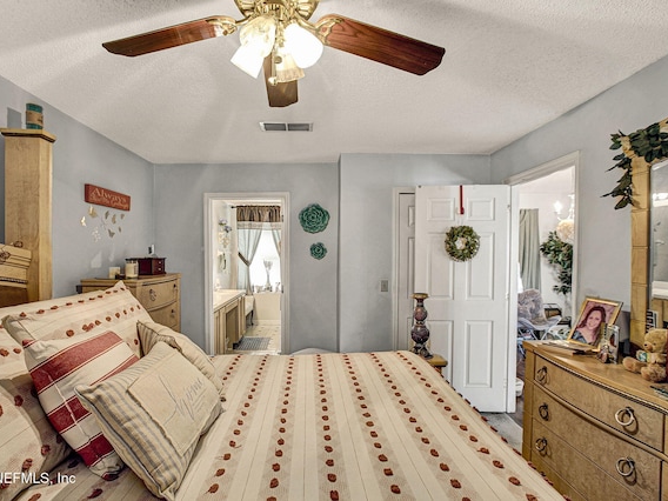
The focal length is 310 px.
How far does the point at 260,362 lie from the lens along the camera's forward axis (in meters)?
1.98

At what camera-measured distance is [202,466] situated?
98 centimetres

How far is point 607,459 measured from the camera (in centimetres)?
145

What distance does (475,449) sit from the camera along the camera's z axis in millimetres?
1114

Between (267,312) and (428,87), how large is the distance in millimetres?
5416

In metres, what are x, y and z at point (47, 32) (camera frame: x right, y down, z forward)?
(-1.31, -1.00, 1.36)

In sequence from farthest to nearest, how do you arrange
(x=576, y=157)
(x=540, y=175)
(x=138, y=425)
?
(x=540, y=175) > (x=576, y=157) > (x=138, y=425)

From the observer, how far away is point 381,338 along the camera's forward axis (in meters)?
3.37

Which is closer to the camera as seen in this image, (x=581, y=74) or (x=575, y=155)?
(x=581, y=74)

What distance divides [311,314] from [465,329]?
166cm

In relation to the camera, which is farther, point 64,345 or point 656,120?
point 656,120

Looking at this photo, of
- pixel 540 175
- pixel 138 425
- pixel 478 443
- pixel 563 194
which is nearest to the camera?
pixel 138 425

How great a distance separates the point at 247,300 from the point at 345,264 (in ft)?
11.3

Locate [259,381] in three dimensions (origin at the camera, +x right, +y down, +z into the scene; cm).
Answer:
(-41, 72, 168)

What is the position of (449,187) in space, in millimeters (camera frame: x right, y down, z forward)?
(1088, -596, 2974)

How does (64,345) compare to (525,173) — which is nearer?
(64,345)

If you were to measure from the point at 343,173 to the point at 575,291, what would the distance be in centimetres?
221

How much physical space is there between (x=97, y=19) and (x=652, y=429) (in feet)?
9.36

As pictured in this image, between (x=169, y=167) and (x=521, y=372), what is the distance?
4931 millimetres

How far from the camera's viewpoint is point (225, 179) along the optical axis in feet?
11.9

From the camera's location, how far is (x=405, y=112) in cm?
228

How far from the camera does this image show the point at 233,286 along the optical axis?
243 inches

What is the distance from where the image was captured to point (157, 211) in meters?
3.59
